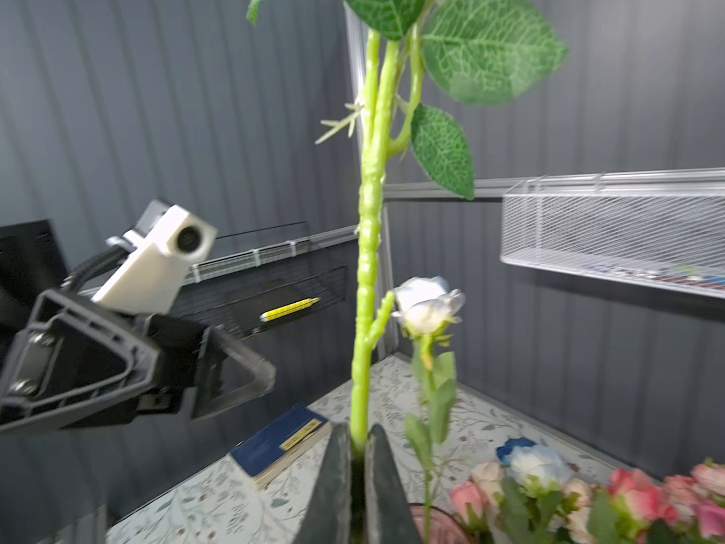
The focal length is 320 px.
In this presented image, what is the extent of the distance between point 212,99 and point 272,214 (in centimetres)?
24.1

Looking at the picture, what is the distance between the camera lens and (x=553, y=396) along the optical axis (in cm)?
66.3

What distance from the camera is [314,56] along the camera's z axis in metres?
0.73

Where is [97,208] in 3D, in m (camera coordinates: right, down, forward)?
(-0.450, -0.102, 0.529)

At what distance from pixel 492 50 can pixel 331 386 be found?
917mm

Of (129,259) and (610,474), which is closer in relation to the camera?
(129,259)

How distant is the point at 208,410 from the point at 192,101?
57.4 centimetres

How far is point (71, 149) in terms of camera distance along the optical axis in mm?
497

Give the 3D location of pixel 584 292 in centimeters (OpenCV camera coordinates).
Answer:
(39.5, 3.4, 56.7)

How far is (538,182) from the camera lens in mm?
550

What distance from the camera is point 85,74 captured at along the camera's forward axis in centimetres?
49.2

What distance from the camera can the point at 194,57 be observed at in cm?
58.1

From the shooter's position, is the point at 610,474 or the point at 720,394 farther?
the point at 610,474

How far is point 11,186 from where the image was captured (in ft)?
1.52

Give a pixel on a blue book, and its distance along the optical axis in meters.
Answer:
(281,441), 0.682 meters

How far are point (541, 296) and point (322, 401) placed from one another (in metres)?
0.56

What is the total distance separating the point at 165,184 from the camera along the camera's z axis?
58.4cm

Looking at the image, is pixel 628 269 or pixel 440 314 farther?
pixel 628 269
